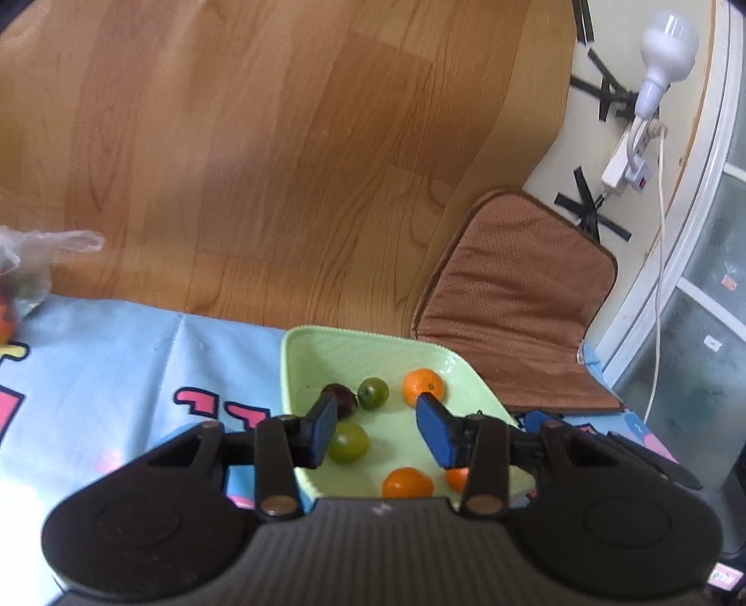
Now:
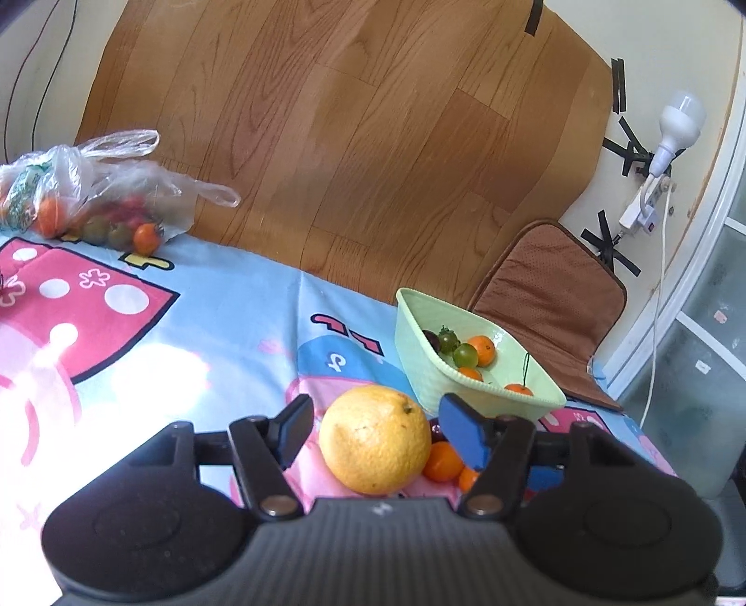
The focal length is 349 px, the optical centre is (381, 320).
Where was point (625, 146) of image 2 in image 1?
[598, 84]
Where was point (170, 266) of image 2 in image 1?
[26, 353]
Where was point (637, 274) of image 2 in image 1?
[627, 238]
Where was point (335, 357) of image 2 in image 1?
hidden
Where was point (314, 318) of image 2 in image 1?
[176, 396]
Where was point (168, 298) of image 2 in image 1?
[13, 406]
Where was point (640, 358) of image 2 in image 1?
[639, 335]
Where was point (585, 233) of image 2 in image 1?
[560, 198]
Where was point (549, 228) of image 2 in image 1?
[510, 199]
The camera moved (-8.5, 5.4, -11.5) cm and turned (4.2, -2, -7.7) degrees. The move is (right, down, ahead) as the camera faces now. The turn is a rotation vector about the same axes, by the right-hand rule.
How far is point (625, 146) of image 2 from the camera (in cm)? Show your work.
In image 1: (598, 84)
Lens distortion: too large to triangulate
Estimated depth: about 47.0 cm
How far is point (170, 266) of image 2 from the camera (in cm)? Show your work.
In image 1: (26, 353)
Lens distortion: too large to triangulate
Estimated depth: about 29.6 cm
